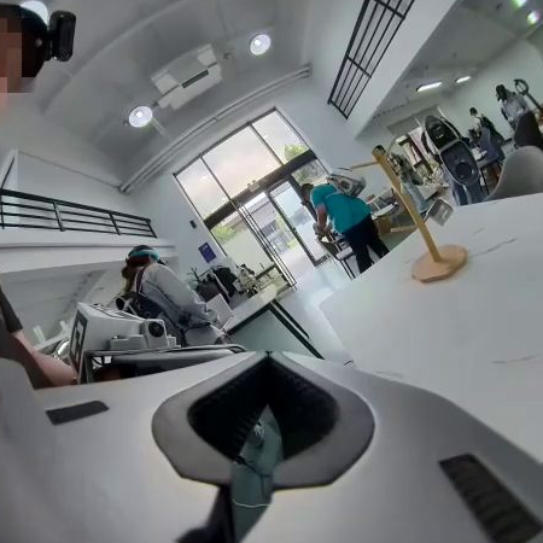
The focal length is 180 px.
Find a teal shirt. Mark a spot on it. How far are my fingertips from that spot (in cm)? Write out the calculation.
Where the fingertips would meet: at (261, 352), depth ~ 10.7 cm
Teal shirt: at (345, 210), depth ~ 178.9 cm
Ahead = object depth - fingertip depth = 178.9 - 10.7 = 168.2 cm
Right of the fingertips ~ 77.4 cm
Down from the fingertips ~ -64.4 cm
Distance = sqrt(ahead**2 + right**2 + down**2) = sqrt(168.2**2 + 77.4**2 + (-64.4)**2) = 196.0 cm
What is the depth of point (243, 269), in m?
4.28
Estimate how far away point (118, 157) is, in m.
3.33
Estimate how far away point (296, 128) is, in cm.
397.3
